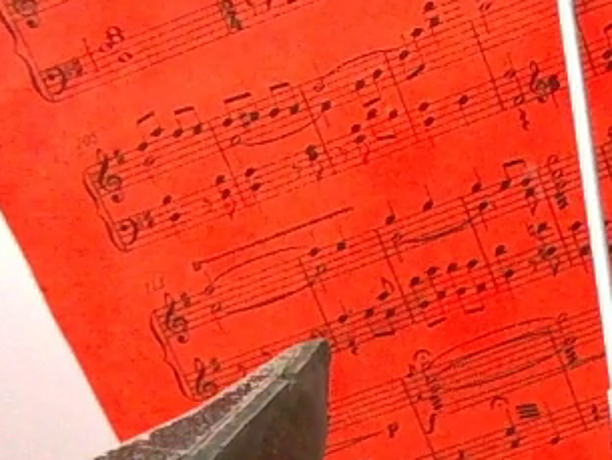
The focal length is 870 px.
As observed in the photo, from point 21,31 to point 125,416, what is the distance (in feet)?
0.285

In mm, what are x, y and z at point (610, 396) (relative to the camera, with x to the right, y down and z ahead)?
(65, 36, 177)

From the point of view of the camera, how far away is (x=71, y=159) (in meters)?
0.204

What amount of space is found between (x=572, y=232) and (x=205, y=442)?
0.340 feet

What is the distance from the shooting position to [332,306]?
0.195m

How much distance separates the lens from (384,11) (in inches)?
7.09

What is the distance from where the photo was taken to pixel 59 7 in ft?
0.647

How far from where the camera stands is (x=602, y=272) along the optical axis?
0.172m

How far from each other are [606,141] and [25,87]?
12.4 centimetres

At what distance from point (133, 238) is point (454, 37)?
83 mm

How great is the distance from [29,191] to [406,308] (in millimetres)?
86

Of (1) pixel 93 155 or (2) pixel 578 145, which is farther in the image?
(1) pixel 93 155

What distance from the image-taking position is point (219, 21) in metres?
0.189

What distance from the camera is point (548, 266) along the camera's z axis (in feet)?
0.592

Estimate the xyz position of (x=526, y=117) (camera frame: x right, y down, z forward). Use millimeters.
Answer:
(46, -24, 176)

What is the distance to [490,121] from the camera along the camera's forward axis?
178mm

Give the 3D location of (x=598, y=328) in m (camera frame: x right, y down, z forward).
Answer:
(0.063, 0.021, 0.179)

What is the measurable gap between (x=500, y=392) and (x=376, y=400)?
0.028 meters

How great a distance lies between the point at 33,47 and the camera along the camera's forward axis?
0.658 ft
